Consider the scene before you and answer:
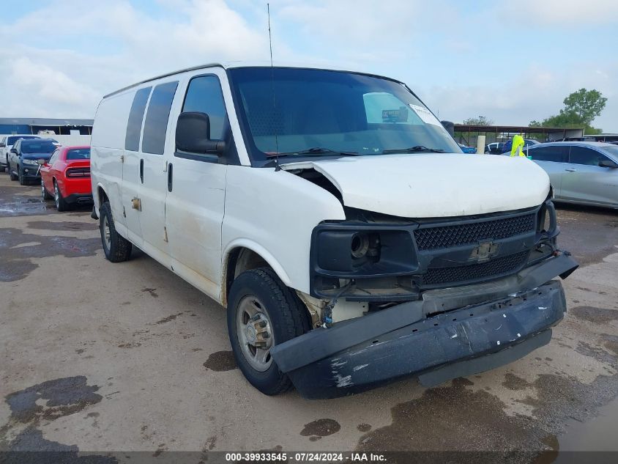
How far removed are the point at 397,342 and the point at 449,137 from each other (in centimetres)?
240

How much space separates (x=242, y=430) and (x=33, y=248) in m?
6.49

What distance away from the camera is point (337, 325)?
268 cm

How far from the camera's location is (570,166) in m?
11.5

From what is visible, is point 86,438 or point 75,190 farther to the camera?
point 75,190

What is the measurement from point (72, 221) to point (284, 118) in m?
8.74

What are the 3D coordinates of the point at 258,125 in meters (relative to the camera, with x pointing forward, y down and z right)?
(3.48, -0.74, -0.35)

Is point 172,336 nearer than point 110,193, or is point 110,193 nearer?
point 172,336

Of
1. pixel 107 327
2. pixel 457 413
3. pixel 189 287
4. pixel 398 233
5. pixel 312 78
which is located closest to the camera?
pixel 398 233

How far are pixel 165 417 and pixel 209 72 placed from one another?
8.41ft

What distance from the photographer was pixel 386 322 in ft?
8.62

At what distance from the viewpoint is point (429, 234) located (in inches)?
107

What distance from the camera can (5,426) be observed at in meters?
3.07

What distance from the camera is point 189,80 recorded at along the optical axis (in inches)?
168

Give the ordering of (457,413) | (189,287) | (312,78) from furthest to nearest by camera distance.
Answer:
(189,287)
(312,78)
(457,413)

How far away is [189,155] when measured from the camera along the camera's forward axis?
4.04m

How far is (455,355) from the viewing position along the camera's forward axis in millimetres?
2634

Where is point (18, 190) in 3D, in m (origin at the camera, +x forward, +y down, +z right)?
(17.55, -1.44, -10.22)

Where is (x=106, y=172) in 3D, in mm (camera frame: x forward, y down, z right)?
(6416, -763, -2604)

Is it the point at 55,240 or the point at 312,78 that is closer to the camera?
the point at 312,78

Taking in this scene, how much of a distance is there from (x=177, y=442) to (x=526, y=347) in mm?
2207

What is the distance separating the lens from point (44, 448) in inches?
112

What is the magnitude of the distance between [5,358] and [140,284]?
6.76 feet
